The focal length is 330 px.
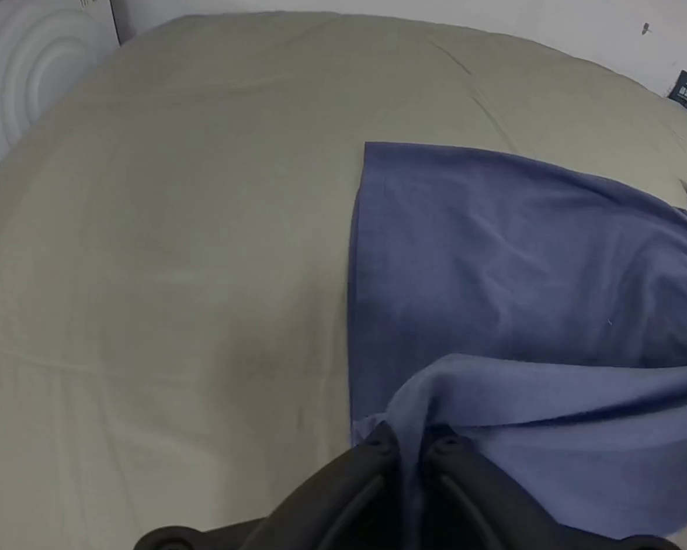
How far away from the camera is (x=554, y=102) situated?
0.392 metres

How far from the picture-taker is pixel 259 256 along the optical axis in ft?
0.757

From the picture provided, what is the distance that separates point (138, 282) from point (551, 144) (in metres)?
0.435

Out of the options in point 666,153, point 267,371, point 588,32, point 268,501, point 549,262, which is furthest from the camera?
point 588,32

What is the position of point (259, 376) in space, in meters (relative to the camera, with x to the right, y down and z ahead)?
(-0.050, 0.058, 0.185)

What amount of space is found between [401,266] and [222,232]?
13.6 cm

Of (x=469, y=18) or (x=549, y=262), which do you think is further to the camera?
(x=469, y=18)

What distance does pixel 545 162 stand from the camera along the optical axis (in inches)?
11.63

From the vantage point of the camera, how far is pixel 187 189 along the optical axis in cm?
27.2

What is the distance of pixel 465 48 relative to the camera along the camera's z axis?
1.649 feet

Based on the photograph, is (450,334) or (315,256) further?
(315,256)

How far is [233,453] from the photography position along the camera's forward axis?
0.161m

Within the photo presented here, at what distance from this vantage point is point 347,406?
174mm

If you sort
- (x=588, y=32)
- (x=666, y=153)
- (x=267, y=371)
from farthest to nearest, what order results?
(x=588, y=32) → (x=666, y=153) → (x=267, y=371)

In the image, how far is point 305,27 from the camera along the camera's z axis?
55.0cm

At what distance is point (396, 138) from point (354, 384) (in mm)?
238

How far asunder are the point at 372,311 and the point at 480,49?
60.6 cm

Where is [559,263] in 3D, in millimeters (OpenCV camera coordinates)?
(165, -10, 217)

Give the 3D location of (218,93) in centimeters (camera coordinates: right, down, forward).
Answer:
(-17.0, -22.8, 37.3)

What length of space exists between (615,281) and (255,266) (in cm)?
27.9

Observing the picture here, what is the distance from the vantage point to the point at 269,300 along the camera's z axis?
0.211 meters

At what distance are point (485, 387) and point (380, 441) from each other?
50mm
